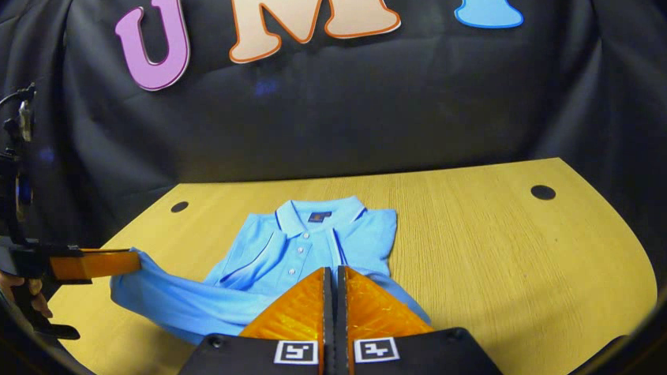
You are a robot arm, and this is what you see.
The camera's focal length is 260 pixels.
In camera coordinates, the spot at pixel (170, 61) has a depth of 16 inches.
The distance separating the spot at pixel (170, 61) and the spot at pixel (190, 28) is roughly 4 inches.
As the crow flies, the spot at pixel (289, 138) to the spot at pixel (510, 179) is 19 inches.
